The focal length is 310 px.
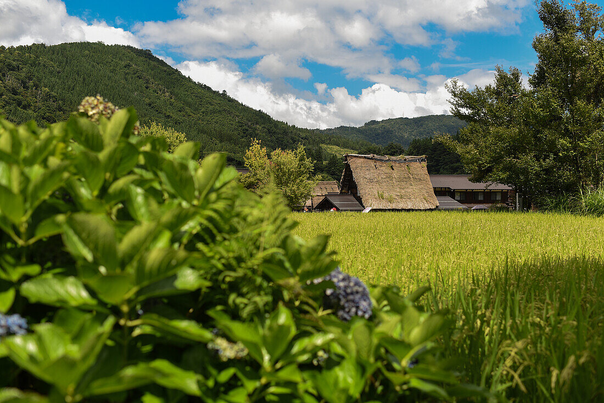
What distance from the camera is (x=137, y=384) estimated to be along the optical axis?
1.92ft

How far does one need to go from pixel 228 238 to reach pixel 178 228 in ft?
0.49

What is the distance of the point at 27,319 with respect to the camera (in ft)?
2.54

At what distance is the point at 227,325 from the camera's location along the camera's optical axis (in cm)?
69

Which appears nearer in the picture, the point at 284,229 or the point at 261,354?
the point at 261,354

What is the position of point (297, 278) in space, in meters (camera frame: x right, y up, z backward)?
(-0.01, -0.21, -0.84)

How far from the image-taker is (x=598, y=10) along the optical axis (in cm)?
1427

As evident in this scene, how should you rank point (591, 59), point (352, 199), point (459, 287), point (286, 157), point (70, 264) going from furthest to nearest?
1. point (352, 199)
2. point (286, 157)
3. point (591, 59)
4. point (459, 287)
5. point (70, 264)

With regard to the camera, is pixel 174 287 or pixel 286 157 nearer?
pixel 174 287

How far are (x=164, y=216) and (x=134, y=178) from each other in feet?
0.70

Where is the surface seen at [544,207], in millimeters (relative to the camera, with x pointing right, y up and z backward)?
(10675, -253, -13828)

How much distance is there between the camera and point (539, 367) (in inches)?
57.1

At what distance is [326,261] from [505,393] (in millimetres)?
1383

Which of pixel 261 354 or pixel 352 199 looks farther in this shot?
pixel 352 199

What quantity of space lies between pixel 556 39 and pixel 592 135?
650 centimetres

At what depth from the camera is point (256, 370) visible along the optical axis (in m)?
0.84

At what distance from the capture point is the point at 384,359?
0.89 meters

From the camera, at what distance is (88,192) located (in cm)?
88

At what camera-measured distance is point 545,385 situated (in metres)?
1.47

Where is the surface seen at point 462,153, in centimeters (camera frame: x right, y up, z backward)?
(996, 298, -1952)

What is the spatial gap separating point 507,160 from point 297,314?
16955mm

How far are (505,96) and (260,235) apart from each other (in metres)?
24.6

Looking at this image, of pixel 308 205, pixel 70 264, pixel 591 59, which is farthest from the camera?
pixel 308 205
